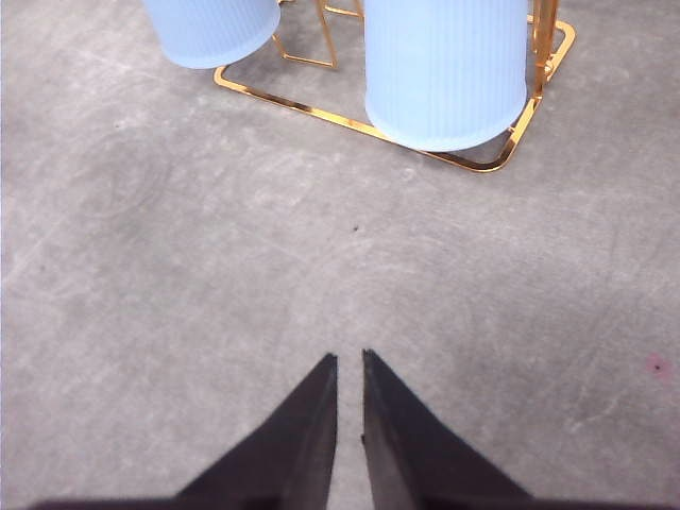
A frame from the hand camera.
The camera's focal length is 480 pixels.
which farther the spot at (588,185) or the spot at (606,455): the spot at (588,185)
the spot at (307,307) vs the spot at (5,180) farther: the spot at (5,180)
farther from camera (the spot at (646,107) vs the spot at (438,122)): the spot at (646,107)
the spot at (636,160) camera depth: 25.6 centimeters
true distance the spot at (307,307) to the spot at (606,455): 14.9 centimeters
